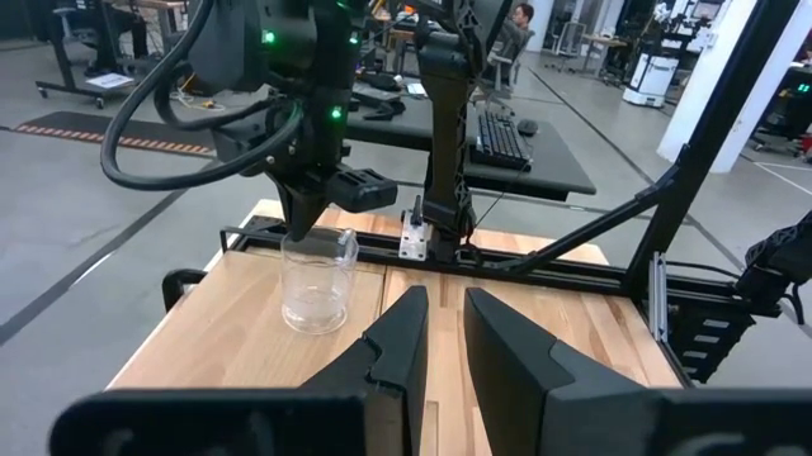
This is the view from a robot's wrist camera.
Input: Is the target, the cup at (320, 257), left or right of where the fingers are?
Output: left
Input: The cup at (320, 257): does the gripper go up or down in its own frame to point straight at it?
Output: down
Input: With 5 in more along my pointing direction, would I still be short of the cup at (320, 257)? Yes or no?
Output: yes
